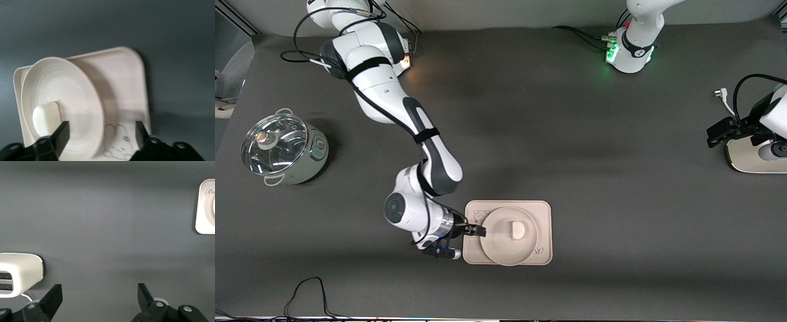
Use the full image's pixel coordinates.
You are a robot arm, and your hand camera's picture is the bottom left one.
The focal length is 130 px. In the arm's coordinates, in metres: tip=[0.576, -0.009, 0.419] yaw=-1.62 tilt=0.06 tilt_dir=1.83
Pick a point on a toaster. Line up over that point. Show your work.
Toaster: at (20, 273)
Going straight down, the gripper lands at: (112, 246)
Offset right in the picture ≈ -0.321 m
Offset up in the picture ≈ -0.071 m
Picture right, in the arm's axes = (cos(yaw), sin(yaw)) = (cos(-1.62), sin(-1.62)) = (-0.049, -0.999)
Picture up, in the arm's axes = (-sin(yaw), cos(yaw)) = (0.999, -0.049)
Move = offset right · picture right + offset up · picture up = -0.321 · (-0.049, -0.999) + (-0.071) · (0.999, -0.049) = (-0.055, 0.324) m
Target = tip + move = (0.576, -0.009) + (-0.055, 0.324) = (0.521, 0.315) m
Length of the move = √((-0.055)² + 0.324²) = 0.329 m
Lined up before moving (within 0.02 m)? 0.329 ≥ 0.02, so no
